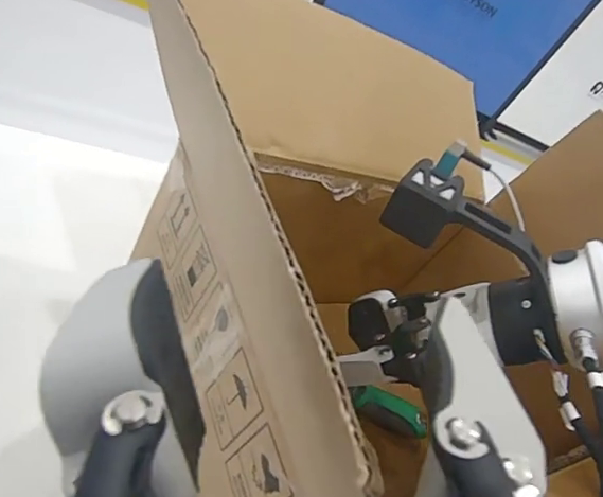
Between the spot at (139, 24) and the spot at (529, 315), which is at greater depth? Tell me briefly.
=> The spot at (139, 24).
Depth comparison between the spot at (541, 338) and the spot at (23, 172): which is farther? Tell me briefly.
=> My answer is the spot at (23, 172).
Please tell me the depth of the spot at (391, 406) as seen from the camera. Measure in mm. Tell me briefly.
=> It's roughly 407 mm from the lens.
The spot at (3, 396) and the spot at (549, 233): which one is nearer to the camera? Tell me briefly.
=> The spot at (3, 396).
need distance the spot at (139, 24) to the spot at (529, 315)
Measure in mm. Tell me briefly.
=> About 2124 mm apart.
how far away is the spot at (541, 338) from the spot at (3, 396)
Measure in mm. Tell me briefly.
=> I get 333 mm.
